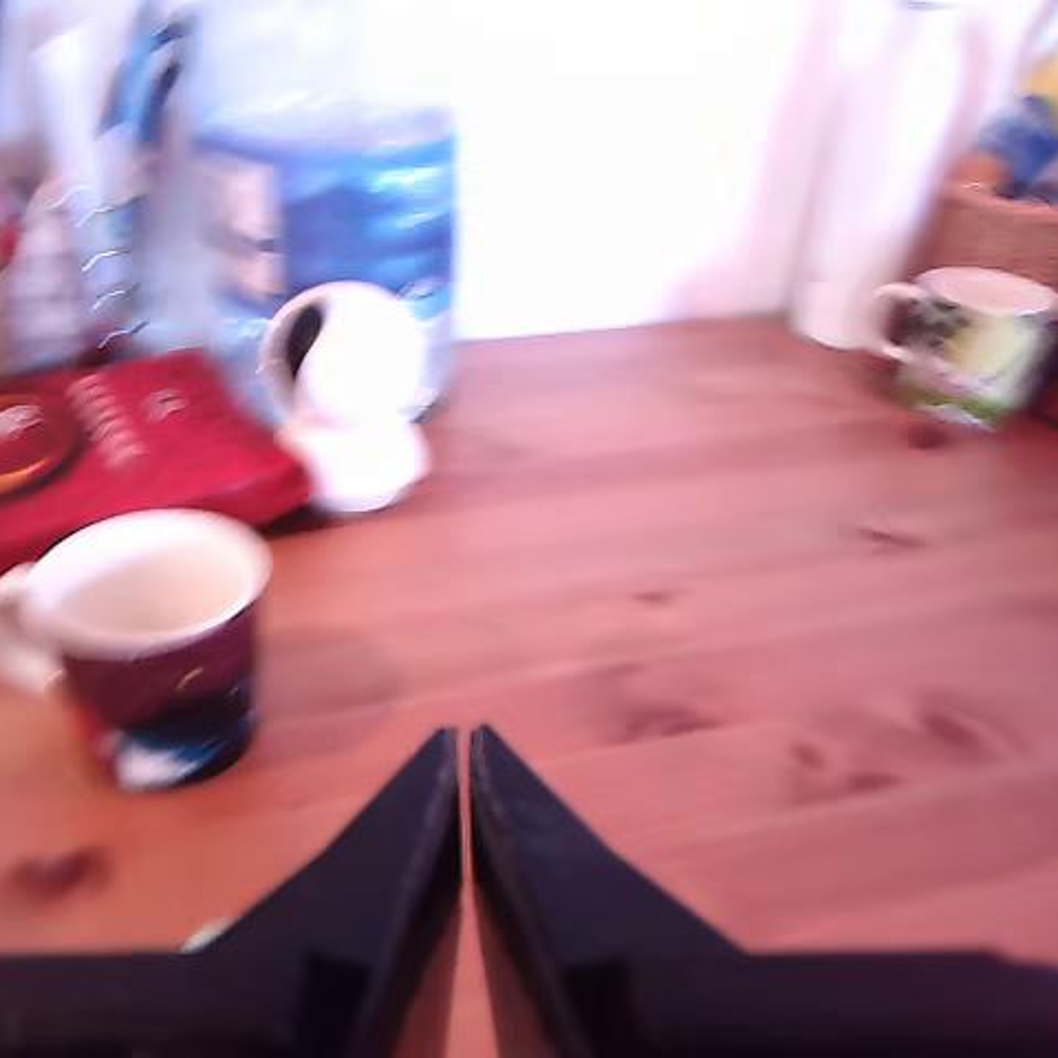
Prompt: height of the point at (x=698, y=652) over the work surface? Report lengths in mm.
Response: 0 mm

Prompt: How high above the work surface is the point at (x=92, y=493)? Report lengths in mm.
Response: 42 mm

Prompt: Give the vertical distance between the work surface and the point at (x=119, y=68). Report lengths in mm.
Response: 198 mm

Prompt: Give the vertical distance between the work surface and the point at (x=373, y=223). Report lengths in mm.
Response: 133 mm

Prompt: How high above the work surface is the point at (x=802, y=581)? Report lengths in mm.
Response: 0 mm

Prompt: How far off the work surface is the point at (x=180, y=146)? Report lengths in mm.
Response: 152 mm

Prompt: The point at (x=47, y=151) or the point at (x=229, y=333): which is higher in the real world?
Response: The point at (x=47, y=151)

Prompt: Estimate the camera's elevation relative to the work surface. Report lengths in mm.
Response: 297 mm

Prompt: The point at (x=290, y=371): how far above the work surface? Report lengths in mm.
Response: 73 mm

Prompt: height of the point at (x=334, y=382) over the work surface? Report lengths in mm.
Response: 78 mm

